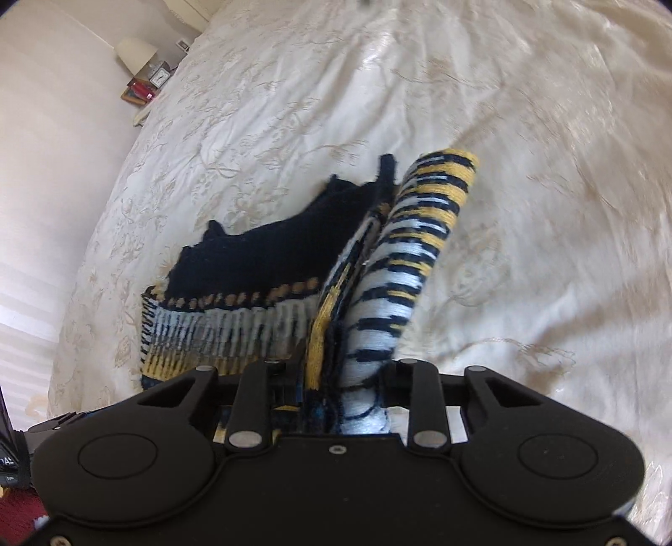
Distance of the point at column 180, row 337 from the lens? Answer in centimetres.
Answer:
The estimated depth of the point at column 180, row 337 from the camera is 28.9 centimeters.
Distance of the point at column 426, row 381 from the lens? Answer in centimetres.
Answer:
The estimated depth of the point at column 426, row 381 from the camera is 8.4 centimeters.
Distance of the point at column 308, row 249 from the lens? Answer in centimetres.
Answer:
The estimated depth of the point at column 308, row 249 from the camera is 24.7 centimeters.
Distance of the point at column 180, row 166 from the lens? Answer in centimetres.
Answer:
The estimated depth of the point at column 180, row 166 from the camera is 44.8 centimeters.
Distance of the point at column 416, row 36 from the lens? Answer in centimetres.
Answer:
The estimated depth of the point at column 416, row 36 from the camera is 29.1 centimeters.
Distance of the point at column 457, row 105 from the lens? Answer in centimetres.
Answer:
The estimated depth of the point at column 457, row 105 from the camera is 22.4 centimeters.
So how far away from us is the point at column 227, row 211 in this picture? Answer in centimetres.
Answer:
The depth at the point at column 227, row 211 is 32.5 centimeters.
